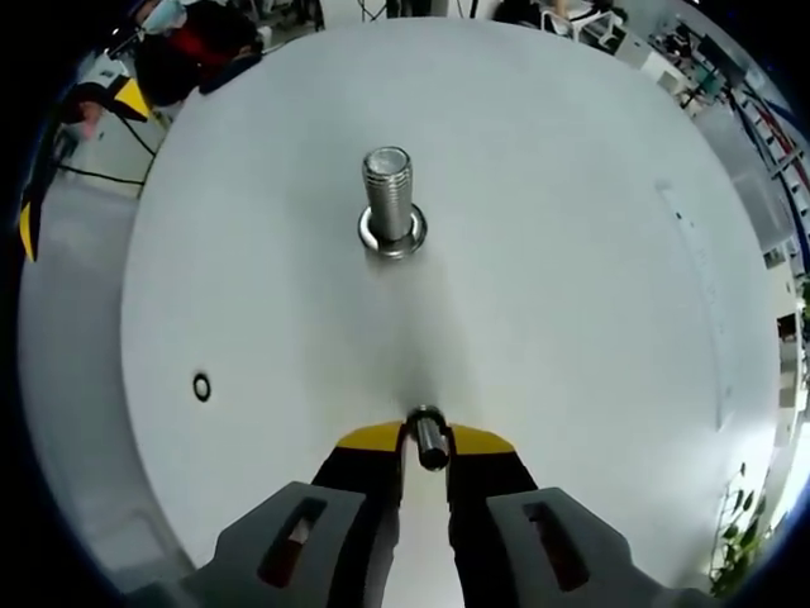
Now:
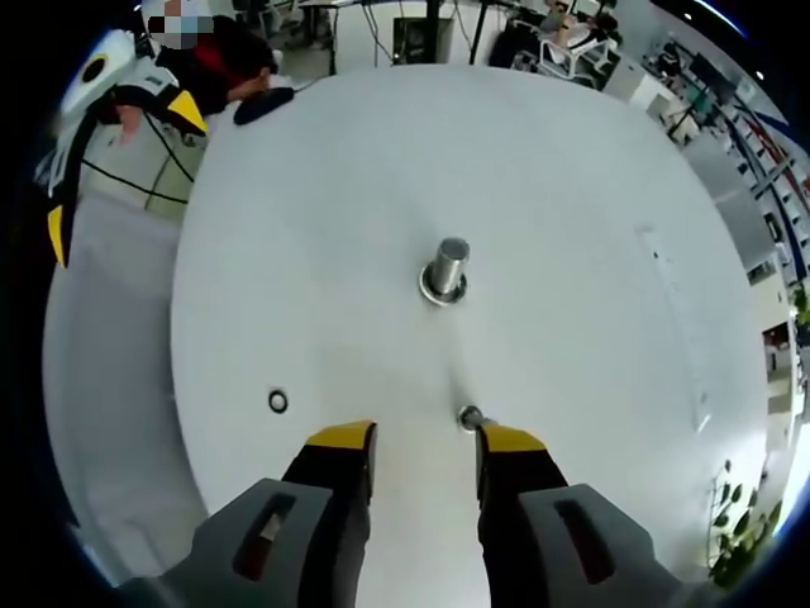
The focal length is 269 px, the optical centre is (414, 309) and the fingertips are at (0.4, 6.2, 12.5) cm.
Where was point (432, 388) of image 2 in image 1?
[383, 365]
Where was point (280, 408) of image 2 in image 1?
[204, 395]
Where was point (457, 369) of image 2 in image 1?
[416, 337]
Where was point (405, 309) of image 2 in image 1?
[347, 265]
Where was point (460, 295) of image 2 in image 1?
[418, 243]
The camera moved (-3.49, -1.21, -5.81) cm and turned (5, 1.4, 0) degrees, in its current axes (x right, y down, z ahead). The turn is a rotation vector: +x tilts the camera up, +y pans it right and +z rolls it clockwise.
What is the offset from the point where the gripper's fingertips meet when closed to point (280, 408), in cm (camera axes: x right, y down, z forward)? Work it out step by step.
Same point in image 1: (204, 395)
Lens distortion: too large to triangulate
Estimated depth ≈ 18.2 cm
Right of the camera ≈ -10.5 cm
Down from the camera ≈ 7.8 cm
Offset = (right, down, depth) - fingertips = (-10.5, 7.8, 18.2) - (0.4, 6.2, 12.5) = (-10.9, 1.6, 5.7) cm
Between the fingers? no
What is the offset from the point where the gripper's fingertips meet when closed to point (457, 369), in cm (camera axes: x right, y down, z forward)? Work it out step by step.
Same point in image 1: (416, 337)
Lens distortion: small
Corrected for the turn = (416, 337) rotated by (-5, -1.4, 0) degrees = (409, 361)
Disparity in x = 409 - 457 = -48 px
Pixels from centre = 409 - 414 = -5 px
Depth = (focal length × move right - pixels from centre × move ahead) / disparity = (269 × (-3.49) - (-5) × (-5.81)) / (-48) = (-938.81 - 29.05) / (-48) = -967.86 / (-48) = 20.2 cm
Right of the camera = (x - centre x) × depth / focal length = (457 - 414) × 20.2 / 269 = 3.2 cm
Down from the camera = (y - centre y) × depth / focal length = (369 - 309) × 20.2 / 269 = 4.5 cm
Offset = (right, down, depth) - fingertips = (3.2, 4.5, 20.2) - (0.4, 6.2, 12.5) = (2.8, -1.7, 7.7) cm
Between the fingers? no
